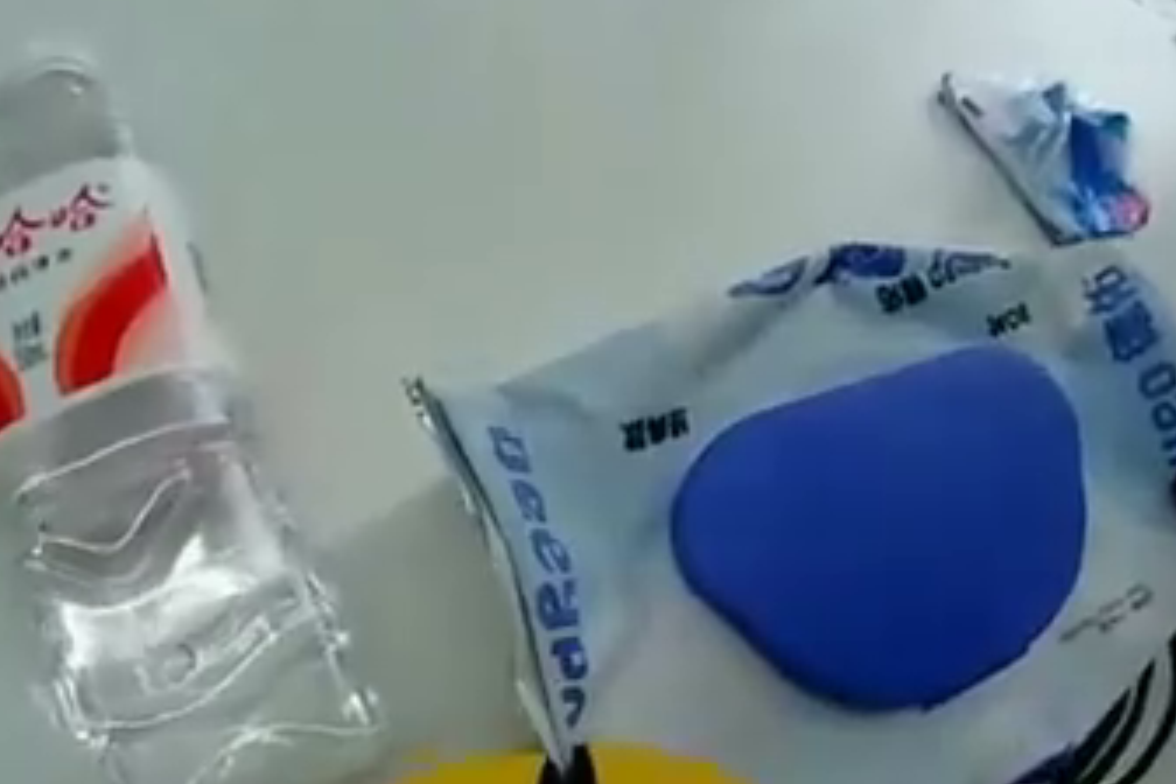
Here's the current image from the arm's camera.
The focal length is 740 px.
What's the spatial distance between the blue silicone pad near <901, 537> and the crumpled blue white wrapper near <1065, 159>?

287 mm

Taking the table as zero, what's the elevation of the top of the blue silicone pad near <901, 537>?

49 mm

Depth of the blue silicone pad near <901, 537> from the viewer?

137 mm

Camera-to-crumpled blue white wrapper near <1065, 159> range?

293 mm

